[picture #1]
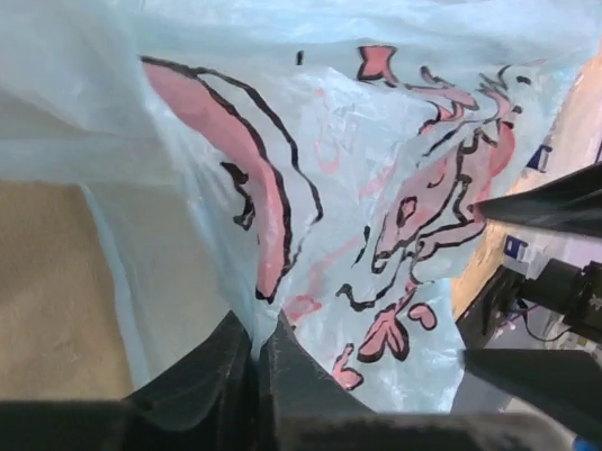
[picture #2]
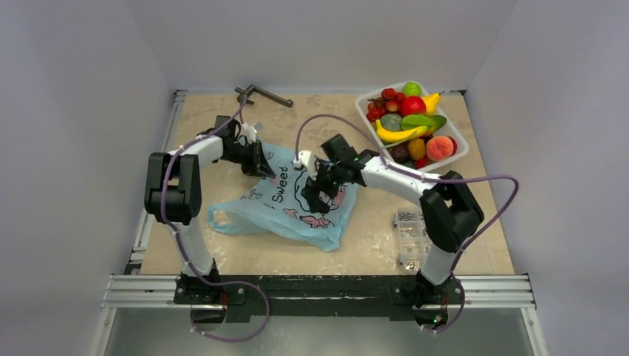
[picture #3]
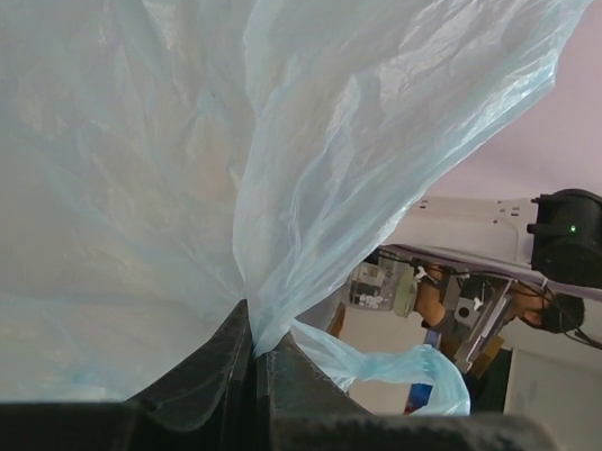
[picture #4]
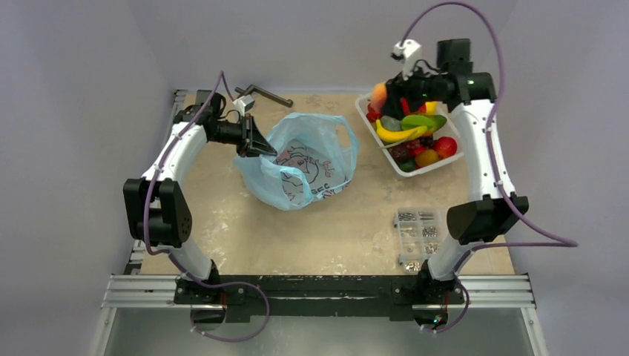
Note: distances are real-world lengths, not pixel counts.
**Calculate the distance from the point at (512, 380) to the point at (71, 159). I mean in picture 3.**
346.9 cm

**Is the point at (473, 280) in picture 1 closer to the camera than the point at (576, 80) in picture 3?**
Yes

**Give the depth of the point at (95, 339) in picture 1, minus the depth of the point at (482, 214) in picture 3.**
-40.6 cm

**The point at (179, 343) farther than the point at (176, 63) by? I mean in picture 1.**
4.6 cm

